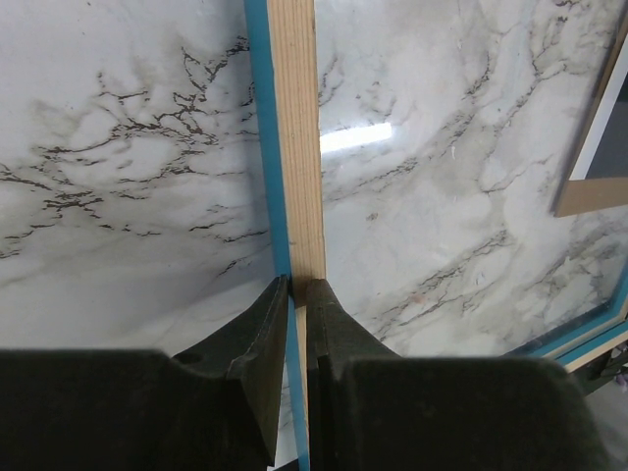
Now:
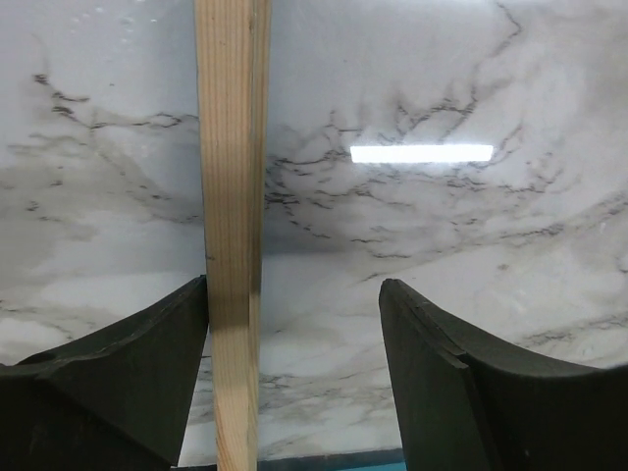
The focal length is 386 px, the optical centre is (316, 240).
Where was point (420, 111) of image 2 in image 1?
[214, 56]
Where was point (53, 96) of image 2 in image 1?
out of view
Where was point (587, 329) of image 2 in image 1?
[472, 258]
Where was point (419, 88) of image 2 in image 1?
[202, 28]
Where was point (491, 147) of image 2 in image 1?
hidden
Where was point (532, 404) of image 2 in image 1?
on the gripper
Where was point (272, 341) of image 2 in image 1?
hidden
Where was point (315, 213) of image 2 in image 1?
[129, 208]
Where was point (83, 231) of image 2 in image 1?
out of view
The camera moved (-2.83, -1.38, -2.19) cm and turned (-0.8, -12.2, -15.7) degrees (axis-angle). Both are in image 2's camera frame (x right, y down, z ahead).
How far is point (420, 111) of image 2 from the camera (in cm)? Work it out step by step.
Same point in image 1: (214, 56)
Lens distortion: small
Corrected for the turn = (214, 56) rotated by (0.8, 12.2, 15.7) degrees = (350, 44)
Parallax in x = 350 - 420 = -70 px
Pixels from centre = 350 - 316 = 34 px
Depth = (focal length * move right - pixels from centre * move ahead) / parallax = (386 * (-2.83) - 34 * (-2.19)) / (-70) = (-1092.38 - (-74.46)) / (-70) = -1017.92 / (-70) = 14.5 cm
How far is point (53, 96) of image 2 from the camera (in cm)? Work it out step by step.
Same point in image 1: out of view, so can't triangulate
Depth by eye: about 12.2 cm
